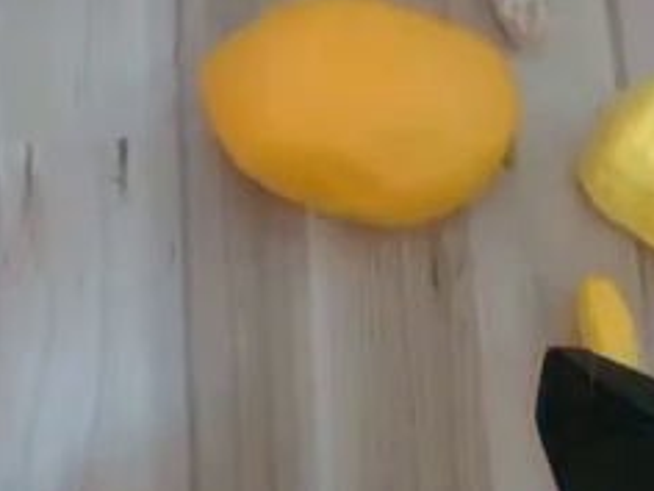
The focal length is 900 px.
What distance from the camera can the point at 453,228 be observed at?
9.87 inches

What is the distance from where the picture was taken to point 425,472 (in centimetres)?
23.7

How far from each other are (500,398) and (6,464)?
0.129m

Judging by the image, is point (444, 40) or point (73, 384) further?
point (73, 384)

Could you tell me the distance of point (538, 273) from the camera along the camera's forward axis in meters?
0.251

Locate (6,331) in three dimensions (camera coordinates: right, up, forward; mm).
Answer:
(-86, -23, 231)

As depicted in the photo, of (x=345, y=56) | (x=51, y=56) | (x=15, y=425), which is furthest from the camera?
(x=51, y=56)

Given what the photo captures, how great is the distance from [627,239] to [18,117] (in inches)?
6.67

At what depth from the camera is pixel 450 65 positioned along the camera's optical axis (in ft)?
0.682

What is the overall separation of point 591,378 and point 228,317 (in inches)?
5.80

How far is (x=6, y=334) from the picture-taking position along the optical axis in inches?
9.08

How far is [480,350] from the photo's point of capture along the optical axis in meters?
0.245

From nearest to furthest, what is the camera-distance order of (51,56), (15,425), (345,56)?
(345,56) → (15,425) → (51,56)

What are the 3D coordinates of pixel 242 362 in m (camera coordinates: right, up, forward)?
(-0.023, -0.031, 0.237)

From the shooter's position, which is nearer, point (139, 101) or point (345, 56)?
point (345, 56)

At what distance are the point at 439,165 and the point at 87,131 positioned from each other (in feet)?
0.326

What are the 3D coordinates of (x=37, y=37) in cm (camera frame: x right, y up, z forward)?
(-8.3, 6.0, 24.8)

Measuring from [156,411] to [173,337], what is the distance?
0.066 feet

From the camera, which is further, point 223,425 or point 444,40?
point 223,425

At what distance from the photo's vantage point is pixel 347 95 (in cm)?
20.3

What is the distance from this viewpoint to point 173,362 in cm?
23.5

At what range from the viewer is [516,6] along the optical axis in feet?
0.833

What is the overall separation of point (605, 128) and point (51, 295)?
14.9 cm
